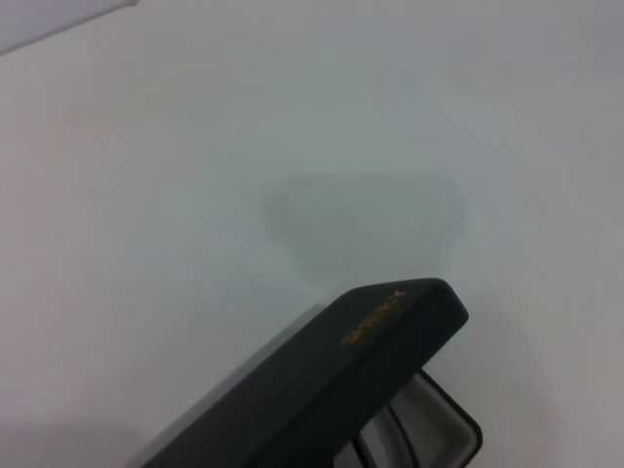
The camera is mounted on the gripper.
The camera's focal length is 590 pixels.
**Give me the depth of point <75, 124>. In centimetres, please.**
Around 29.5 cm.

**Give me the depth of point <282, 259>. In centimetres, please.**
Around 27.6 cm.

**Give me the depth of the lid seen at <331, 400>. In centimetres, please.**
Around 16.6 cm.

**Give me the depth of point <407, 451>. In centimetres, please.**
Around 23.5 cm.

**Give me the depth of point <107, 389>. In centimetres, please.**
Around 23.6 cm.

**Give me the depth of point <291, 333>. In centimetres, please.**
Around 25.9 cm.

